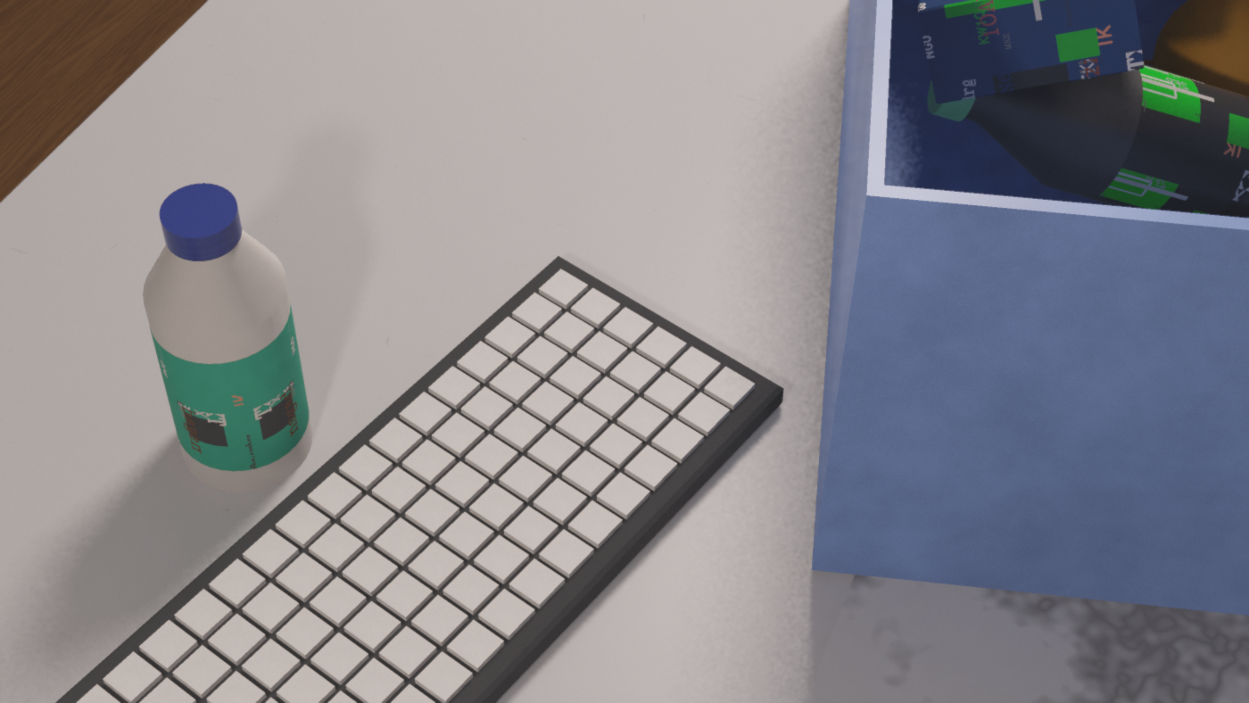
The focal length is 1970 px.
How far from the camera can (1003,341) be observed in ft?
2.322

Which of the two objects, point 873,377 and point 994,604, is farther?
point 994,604

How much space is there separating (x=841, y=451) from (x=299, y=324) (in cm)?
28.4

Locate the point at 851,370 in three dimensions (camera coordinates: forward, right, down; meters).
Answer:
(0.729, 0.084, 0.007)

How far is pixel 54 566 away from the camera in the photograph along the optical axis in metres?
0.826

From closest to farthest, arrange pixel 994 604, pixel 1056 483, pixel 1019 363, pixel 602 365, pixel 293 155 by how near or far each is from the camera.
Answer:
pixel 1019 363 < pixel 1056 483 < pixel 994 604 < pixel 602 365 < pixel 293 155

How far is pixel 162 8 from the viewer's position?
2.033 m

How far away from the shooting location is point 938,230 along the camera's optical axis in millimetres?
670

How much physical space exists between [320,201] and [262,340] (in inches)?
7.55

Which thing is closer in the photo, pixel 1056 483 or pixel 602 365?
pixel 1056 483

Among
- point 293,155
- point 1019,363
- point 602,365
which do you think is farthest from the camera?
point 293,155

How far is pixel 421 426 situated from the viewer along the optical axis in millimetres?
856

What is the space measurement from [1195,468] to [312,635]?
1.146ft

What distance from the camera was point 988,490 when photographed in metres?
0.773

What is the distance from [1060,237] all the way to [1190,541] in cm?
18.0

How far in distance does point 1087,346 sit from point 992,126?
21.0 cm

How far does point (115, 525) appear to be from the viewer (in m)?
0.840

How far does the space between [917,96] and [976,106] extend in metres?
0.136

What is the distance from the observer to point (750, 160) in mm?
992

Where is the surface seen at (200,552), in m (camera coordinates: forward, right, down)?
(0.832, -0.179, 0.085)

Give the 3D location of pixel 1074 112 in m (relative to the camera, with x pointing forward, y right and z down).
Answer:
(0.873, 0.199, -0.105)

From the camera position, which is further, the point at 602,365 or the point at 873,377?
the point at 602,365

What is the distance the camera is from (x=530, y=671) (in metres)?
0.796
